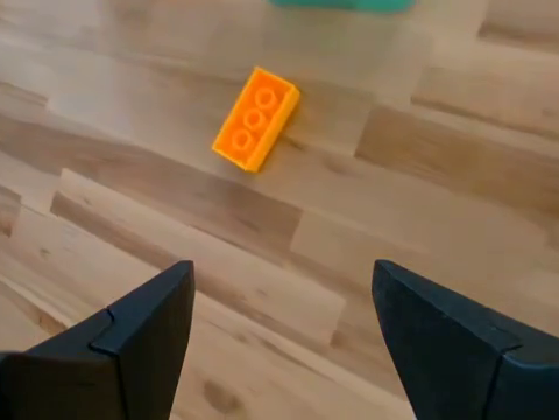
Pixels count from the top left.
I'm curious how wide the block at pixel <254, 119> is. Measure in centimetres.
3.8 centimetres
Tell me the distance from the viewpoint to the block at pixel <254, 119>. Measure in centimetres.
26.1 centimetres
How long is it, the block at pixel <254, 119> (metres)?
0.066 metres
